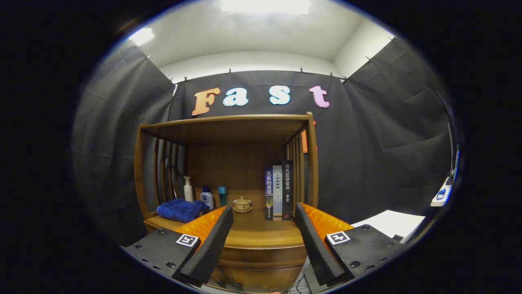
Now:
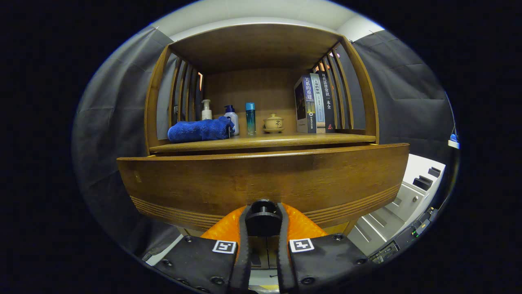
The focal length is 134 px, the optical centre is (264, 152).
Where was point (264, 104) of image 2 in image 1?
[237, 183]
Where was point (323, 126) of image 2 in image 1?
[279, 216]
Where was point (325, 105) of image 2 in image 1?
[284, 199]
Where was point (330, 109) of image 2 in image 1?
[288, 201]
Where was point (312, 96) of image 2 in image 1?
[271, 191]
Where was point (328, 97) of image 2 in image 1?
[287, 191]
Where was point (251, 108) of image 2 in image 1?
[223, 192]
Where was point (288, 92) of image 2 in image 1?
[260, 171]
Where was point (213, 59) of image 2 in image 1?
[190, 139]
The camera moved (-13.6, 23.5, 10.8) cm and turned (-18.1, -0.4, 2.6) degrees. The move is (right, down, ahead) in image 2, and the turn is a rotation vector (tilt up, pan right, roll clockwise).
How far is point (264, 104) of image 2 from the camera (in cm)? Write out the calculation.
Same point in image 1: (237, 183)
Lens distortion: too large to triangulate
Depth by eye ≈ 60.3 cm
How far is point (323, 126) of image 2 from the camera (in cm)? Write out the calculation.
Same point in image 1: (279, 216)
Lens distortion: too large to triangulate
Depth by eye ≈ 44.1 cm
